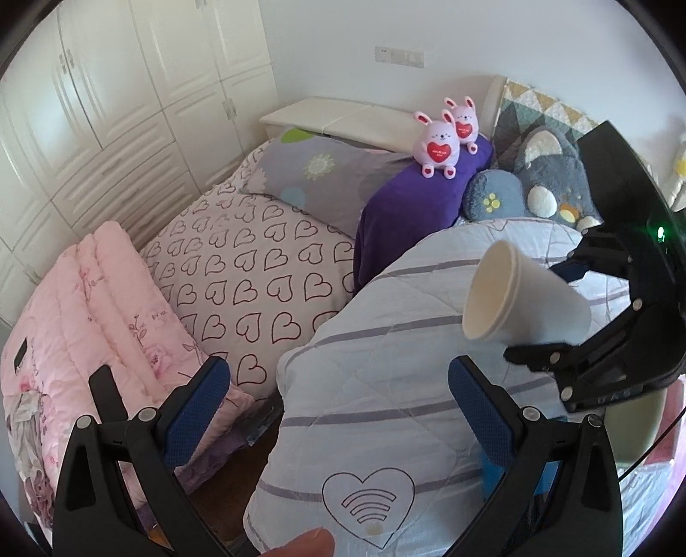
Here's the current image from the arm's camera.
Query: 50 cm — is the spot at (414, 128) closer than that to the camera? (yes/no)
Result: No.
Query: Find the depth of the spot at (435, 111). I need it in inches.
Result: 38.5 in.
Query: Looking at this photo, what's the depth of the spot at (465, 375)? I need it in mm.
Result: 93 mm.
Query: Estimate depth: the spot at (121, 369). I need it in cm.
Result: 40.9 cm.
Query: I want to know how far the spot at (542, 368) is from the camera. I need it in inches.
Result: 4.8 in.
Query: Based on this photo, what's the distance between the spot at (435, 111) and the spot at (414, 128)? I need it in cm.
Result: 18.2 cm.
